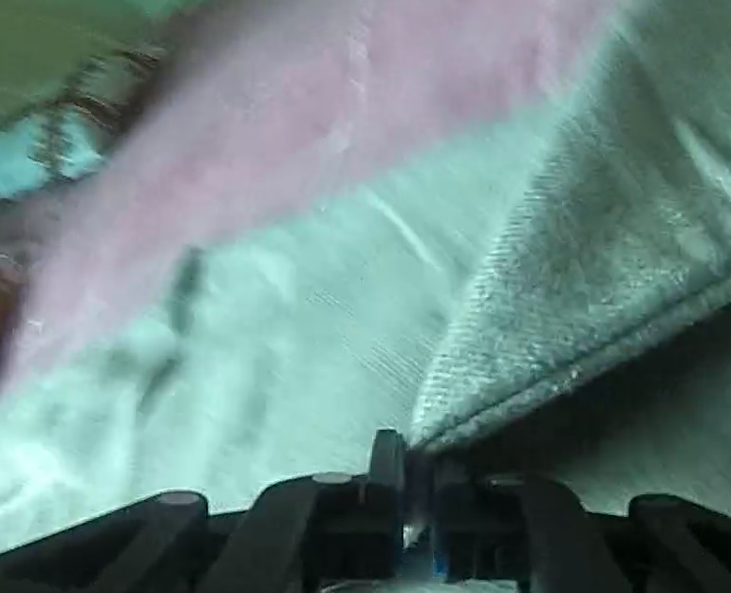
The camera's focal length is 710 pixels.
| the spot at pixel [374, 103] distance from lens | 42.4 cm |
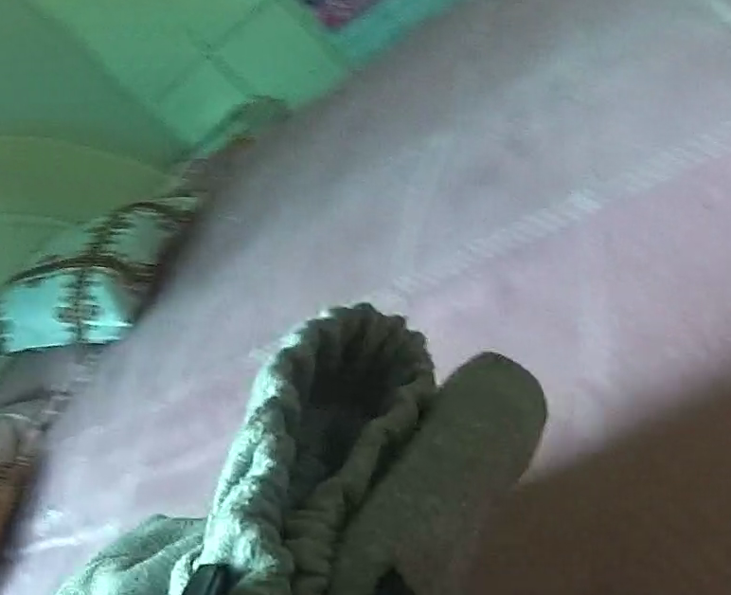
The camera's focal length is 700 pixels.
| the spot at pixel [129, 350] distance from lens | 93.3 cm |
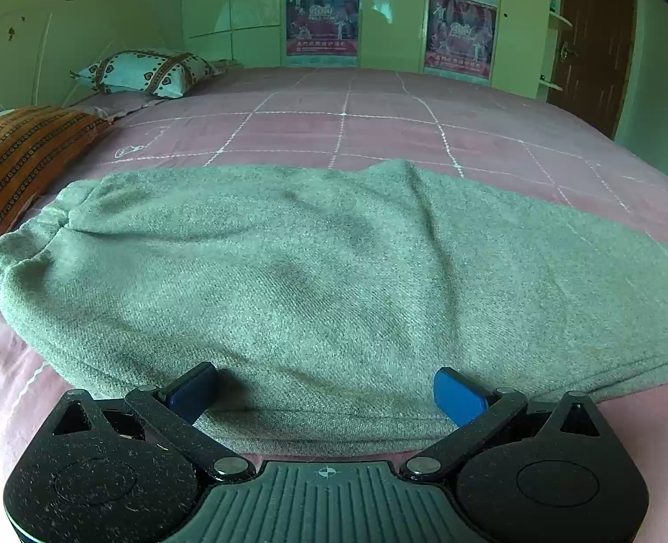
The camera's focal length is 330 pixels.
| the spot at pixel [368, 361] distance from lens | 15.5 cm |
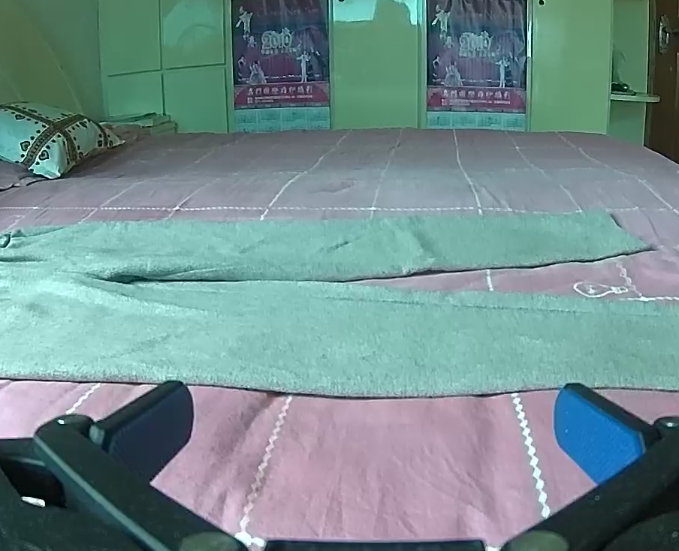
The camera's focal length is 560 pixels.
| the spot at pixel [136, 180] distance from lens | 111.2 cm |
